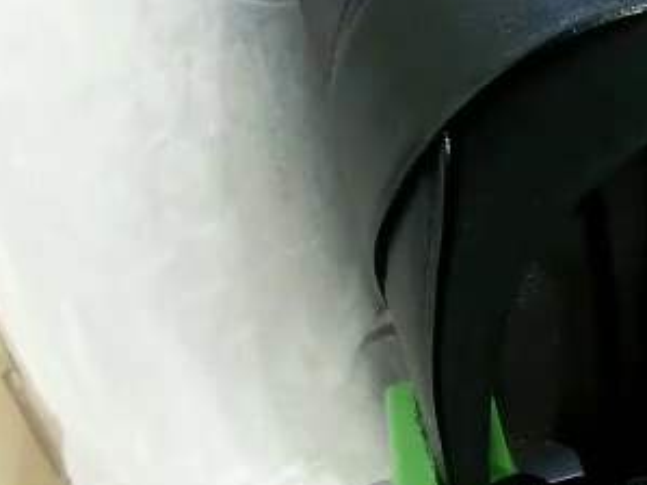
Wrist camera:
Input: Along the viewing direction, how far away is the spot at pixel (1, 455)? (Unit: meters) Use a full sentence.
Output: The spot at pixel (1, 455) is at a depth of 0.332 m.
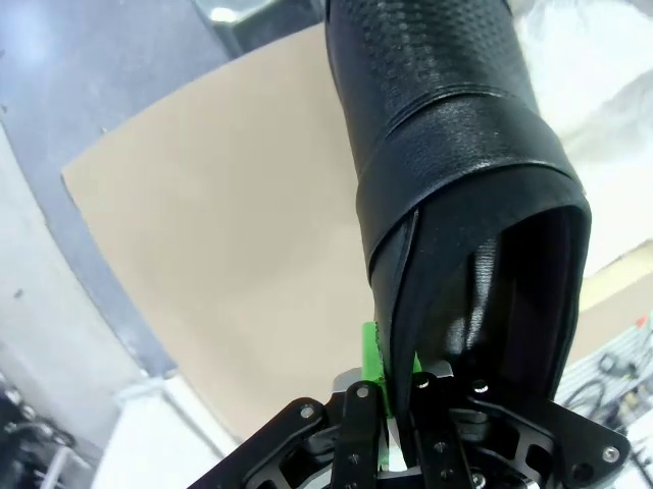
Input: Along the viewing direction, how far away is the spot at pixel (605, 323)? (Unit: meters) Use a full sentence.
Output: The spot at pixel (605, 323) is at a depth of 0.508 m.
